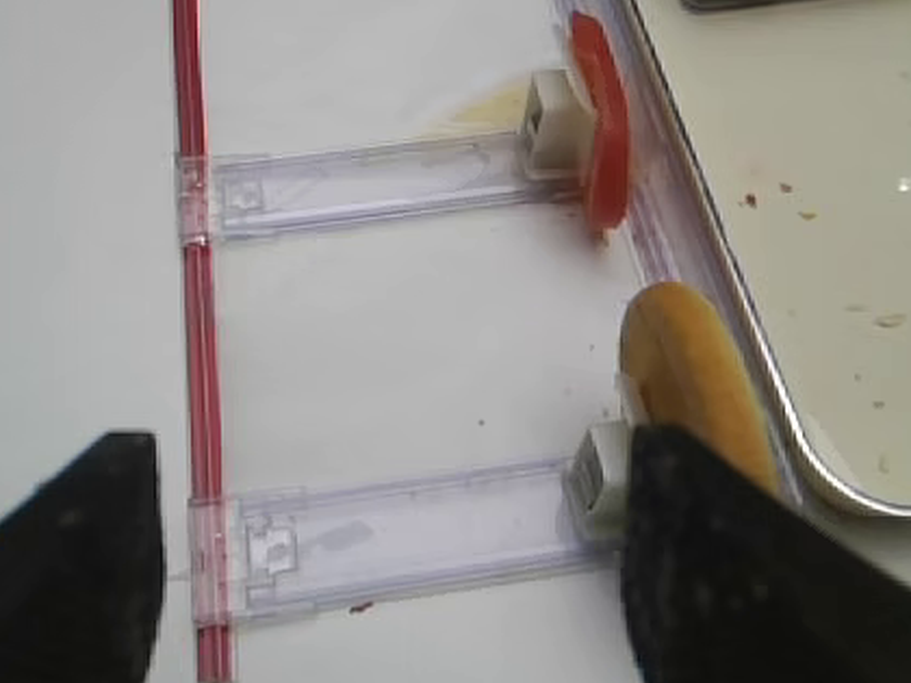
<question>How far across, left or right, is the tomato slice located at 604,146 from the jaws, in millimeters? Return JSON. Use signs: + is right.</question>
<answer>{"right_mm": 73}</answer>
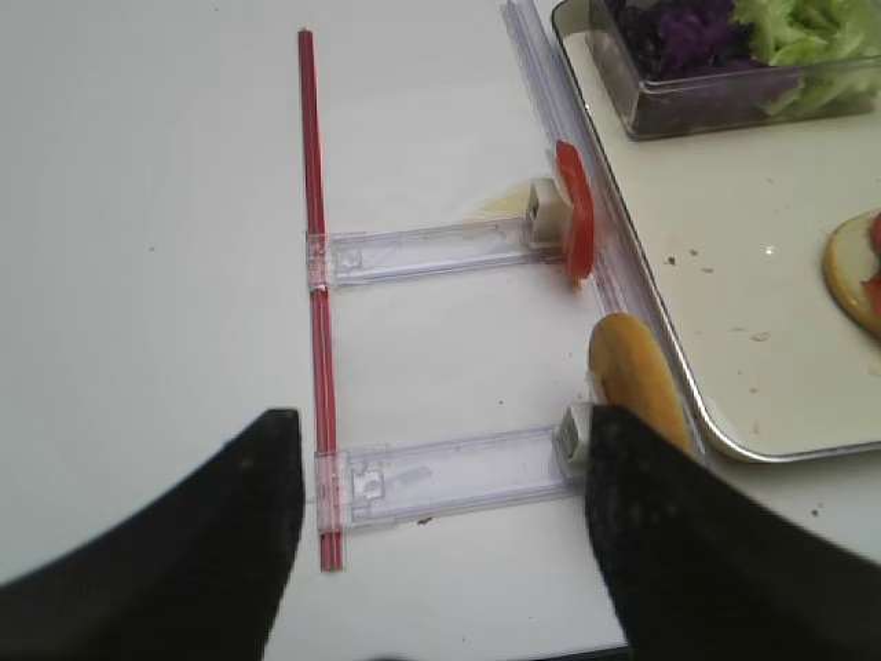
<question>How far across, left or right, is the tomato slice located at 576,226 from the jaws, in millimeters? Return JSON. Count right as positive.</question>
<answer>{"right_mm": 73}</answer>
